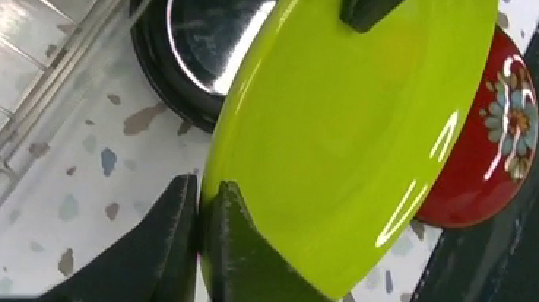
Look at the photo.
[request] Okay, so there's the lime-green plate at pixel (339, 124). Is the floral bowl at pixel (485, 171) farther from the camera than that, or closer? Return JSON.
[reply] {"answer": "farther"}
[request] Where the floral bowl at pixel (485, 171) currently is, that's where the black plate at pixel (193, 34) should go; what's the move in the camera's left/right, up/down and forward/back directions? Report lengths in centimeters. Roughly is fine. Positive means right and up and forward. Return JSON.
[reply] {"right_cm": 21, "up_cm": -9, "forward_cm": 7}
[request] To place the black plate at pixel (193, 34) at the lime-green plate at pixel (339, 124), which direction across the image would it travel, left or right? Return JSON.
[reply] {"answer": "right"}
